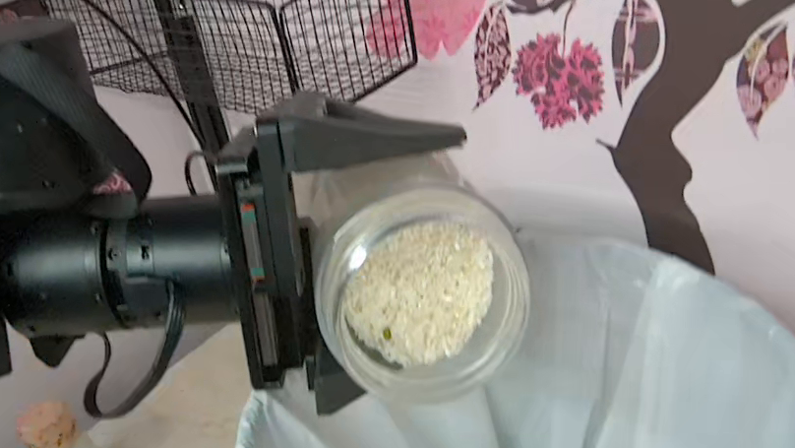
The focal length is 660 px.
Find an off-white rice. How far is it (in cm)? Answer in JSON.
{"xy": [420, 284], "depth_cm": 25.9}
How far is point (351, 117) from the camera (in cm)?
27.5
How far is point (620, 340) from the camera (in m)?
0.399
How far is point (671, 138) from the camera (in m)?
0.548
